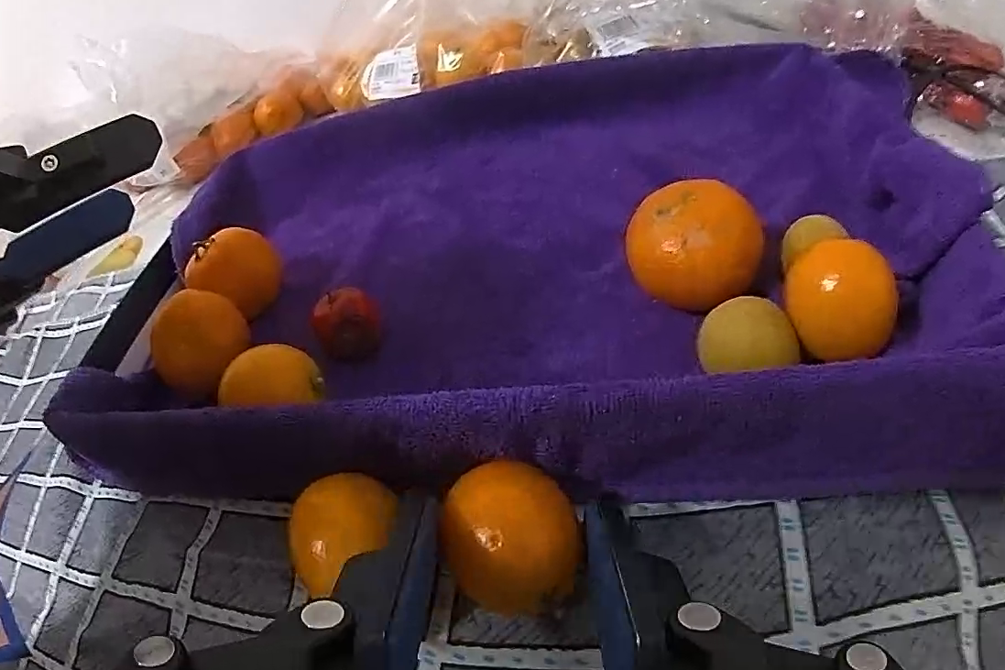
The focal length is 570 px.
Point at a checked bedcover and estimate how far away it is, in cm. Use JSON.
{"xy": [958, 611], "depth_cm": 8.8}
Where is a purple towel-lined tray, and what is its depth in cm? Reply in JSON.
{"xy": [730, 430], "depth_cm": 11.3}
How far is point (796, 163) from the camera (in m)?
0.200
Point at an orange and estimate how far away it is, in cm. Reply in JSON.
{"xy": [512, 537], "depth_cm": 10.4}
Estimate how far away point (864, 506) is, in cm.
11.4
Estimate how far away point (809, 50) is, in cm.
20.9
